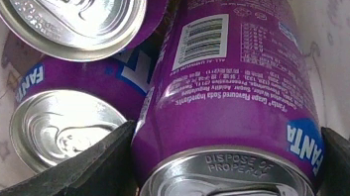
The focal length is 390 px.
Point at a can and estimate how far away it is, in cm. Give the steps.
Location: (225, 80)
Edges: (135, 127), (315, 108)
Apparent size = √((315 − 135)² + (127 − 108)²) = 181 px
Physical size ≈ 5.8 cm
Distance from the camera = focal length × physical size / apparent size = 390 × 5.8 / 181 = 12.5 cm
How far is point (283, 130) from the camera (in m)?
0.11
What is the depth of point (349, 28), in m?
0.14
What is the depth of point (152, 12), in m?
0.14
